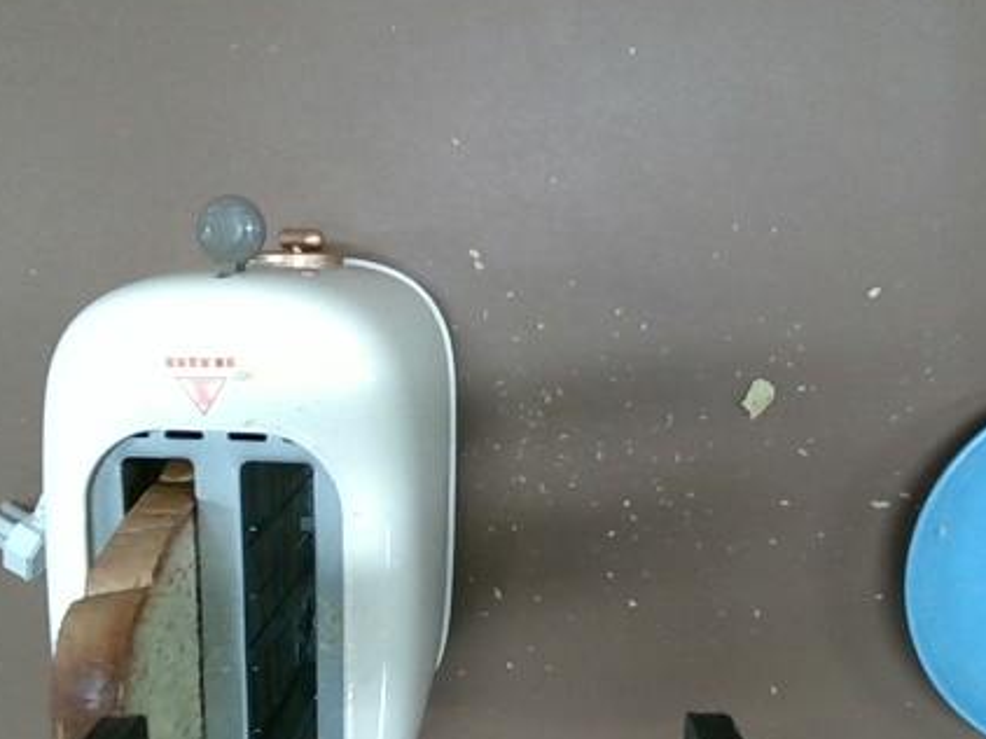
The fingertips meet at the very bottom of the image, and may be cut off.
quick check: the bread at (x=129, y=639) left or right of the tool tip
Going by the photo, left.

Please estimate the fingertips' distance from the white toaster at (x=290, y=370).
Distance is 0.159 m.

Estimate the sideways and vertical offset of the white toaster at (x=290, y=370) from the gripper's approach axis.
Move the gripper 0.051 m left and 0.057 m up.

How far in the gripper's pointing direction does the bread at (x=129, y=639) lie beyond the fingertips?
Around 0.087 m forward.

